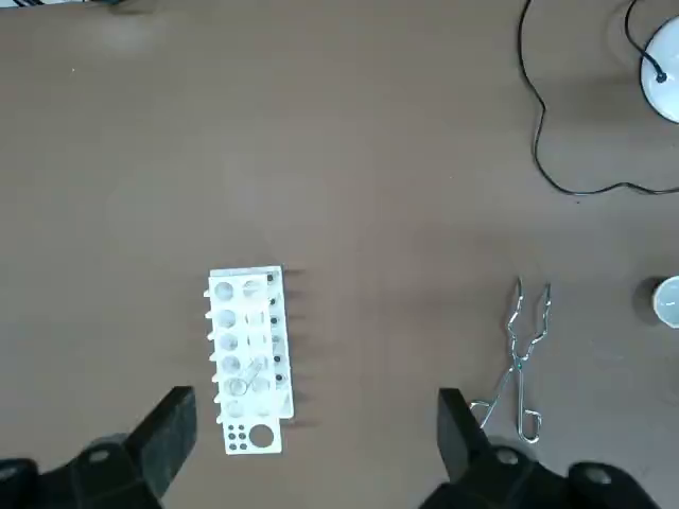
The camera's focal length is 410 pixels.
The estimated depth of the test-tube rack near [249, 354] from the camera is 49.4 cm.
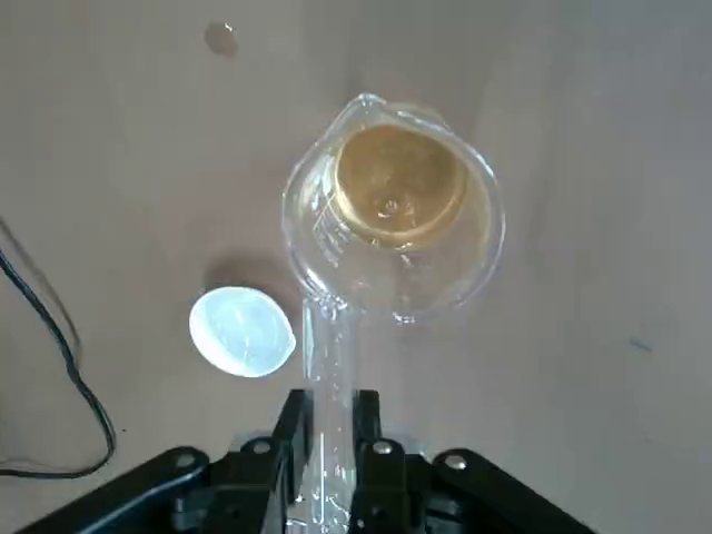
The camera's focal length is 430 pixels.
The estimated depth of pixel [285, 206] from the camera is 25.0 cm.
